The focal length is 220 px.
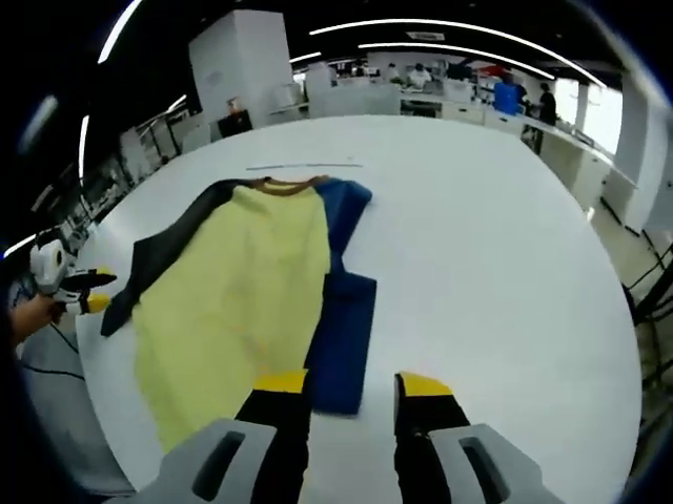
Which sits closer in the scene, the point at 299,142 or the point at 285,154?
the point at 285,154

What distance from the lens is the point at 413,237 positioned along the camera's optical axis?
207 mm

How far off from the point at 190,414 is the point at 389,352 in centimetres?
16.3

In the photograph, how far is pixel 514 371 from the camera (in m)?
0.111

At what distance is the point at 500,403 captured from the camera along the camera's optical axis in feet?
0.329

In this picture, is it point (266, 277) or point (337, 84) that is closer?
point (266, 277)

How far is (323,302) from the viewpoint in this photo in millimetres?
168

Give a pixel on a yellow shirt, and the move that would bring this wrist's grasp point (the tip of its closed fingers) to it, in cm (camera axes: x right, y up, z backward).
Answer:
[237, 294], offset (-11.2, 3.3, -5.6)

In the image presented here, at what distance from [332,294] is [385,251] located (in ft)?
0.216

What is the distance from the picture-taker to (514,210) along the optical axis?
0.222 meters

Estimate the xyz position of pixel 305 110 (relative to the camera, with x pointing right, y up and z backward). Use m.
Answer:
(-0.524, 1.948, -2.185)

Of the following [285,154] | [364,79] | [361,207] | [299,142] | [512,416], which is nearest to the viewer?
[512,416]

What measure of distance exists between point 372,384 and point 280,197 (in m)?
0.261

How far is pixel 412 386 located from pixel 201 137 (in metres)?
1.985

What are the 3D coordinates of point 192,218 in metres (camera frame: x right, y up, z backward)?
(-0.253, 0.083, -0.293)

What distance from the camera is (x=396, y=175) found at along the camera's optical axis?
30.9 cm

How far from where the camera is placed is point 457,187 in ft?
0.884

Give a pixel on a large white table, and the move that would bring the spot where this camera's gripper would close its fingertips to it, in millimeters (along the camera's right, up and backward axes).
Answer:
(494, 252), offset (128, 72, -51)

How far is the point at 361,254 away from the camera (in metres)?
0.205
